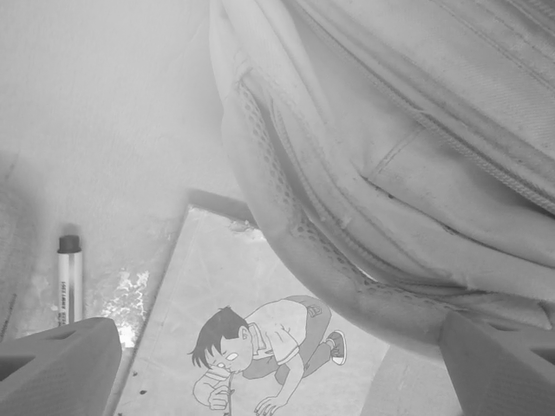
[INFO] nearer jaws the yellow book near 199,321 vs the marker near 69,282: the yellow book
